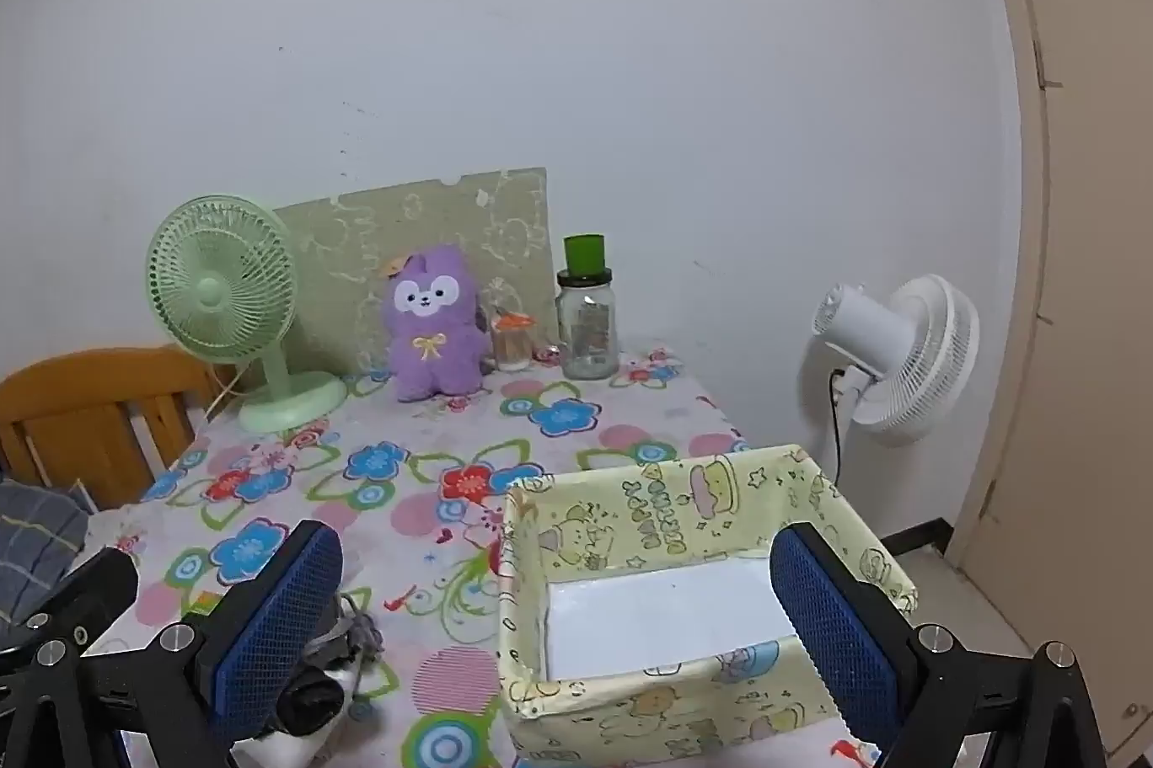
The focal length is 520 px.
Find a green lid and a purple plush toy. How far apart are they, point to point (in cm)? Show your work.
Green lid: at (584, 251), depth ≈ 63.9 cm
Purple plush toy: at (439, 346), depth ≈ 66.7 cm
Gap in the image plane ≈ 22.2 cm
Depth gap = 66.7 − 63.9 = 2.8 cm
Distance = √(gap in the image plane² + depth gap²) = √(22.2² + 2.8²) = 22.4 cm
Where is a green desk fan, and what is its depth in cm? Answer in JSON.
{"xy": [219, 258], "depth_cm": 50.2}
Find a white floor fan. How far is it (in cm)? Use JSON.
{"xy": [912, 346], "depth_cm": 65.2}
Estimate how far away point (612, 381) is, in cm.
68.0
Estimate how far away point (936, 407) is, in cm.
59.0
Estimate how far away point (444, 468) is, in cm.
52.0
